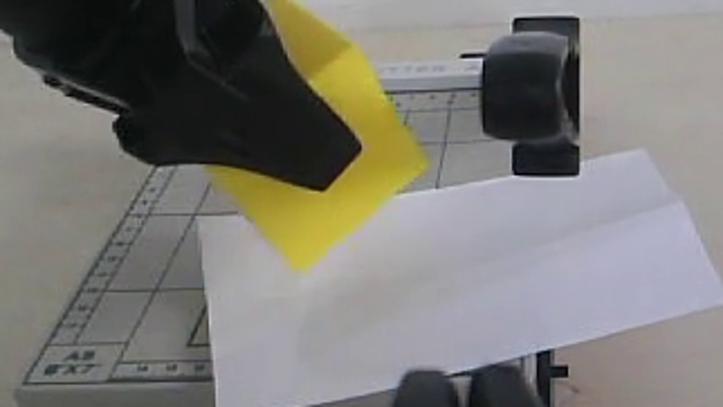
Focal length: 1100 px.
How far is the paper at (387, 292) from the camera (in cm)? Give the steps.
Actual size: about 17.8 cm
Edges: (209, 320), (702, 243)
Apparent size = sqrt((702 - 209)^2 + (320 - 243)^2) = 499 px
Depth = focal length * actual size / apparent size = 1100 * 17.8 / 499 = 39.2 cm
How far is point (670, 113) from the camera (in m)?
0.573
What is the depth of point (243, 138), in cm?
33.8
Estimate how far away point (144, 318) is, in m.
0.406
